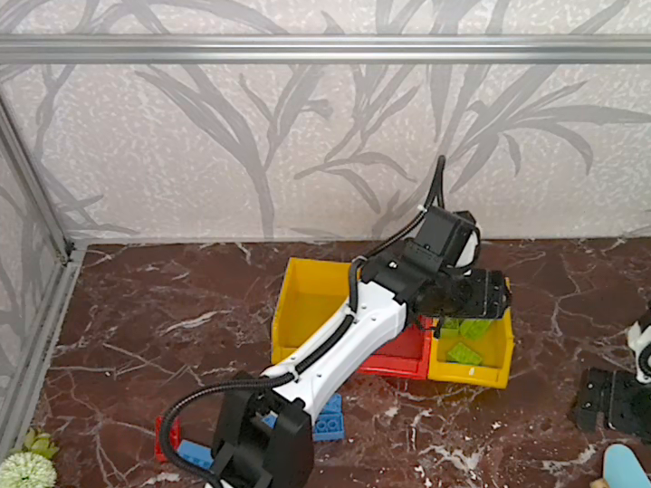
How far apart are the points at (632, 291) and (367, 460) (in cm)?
57.0
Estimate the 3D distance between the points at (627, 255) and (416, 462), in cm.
58.3
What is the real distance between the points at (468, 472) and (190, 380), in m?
0.448
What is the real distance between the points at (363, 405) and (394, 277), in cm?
31.6
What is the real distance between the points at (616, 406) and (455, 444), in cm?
33.3
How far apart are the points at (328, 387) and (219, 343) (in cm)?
46.1
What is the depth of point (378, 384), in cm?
103.9
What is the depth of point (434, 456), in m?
0.962
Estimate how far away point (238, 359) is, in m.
1.067
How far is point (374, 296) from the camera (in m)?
0.735
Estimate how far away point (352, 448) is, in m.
0.971
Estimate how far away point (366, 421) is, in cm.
100.1
